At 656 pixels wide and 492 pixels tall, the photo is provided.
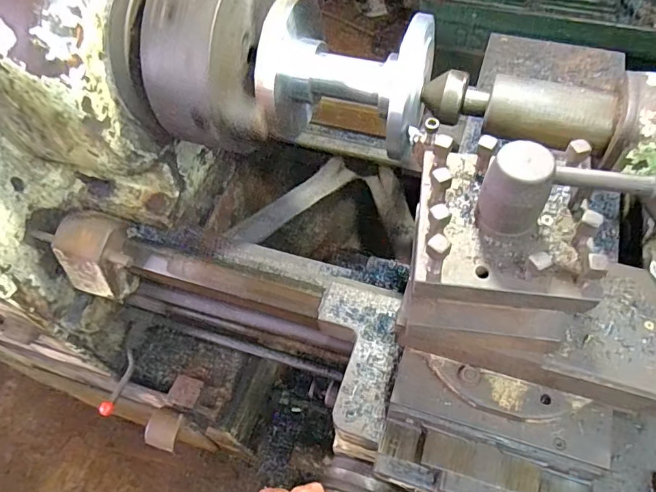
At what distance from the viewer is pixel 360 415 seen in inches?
21.62

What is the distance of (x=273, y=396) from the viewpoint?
1.337 meters

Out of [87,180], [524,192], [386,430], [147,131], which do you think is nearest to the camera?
[524,192]

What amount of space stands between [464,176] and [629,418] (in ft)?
1.143

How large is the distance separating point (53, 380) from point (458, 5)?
1787mm

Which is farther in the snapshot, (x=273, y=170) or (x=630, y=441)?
(x=273, y=170)

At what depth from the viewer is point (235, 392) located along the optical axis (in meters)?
1.079

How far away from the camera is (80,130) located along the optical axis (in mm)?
582

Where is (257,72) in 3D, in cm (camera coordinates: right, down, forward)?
(-7.6, -18.9, 53.6)

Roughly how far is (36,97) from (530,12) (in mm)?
1774

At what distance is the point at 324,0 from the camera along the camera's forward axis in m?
2.596

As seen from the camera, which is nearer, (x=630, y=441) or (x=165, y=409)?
(x=630, y=441)

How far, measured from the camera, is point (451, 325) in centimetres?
44.2

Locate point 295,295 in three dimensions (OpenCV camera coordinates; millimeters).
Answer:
(-45, 69, 681)

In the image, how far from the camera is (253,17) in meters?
0.580

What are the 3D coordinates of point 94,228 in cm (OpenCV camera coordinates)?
(-32.7, -2.5, 69.9)

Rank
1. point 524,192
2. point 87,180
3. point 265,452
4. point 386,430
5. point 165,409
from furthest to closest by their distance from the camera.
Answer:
point 265,452, point 165,409, point 87,180, point 386,430, point 524,192

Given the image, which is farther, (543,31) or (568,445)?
(543,31)

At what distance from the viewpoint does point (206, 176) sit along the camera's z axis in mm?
832

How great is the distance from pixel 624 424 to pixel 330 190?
23.21 inches

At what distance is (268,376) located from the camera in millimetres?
1318

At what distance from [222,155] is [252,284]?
274 mm

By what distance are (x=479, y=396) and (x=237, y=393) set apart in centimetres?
72.1
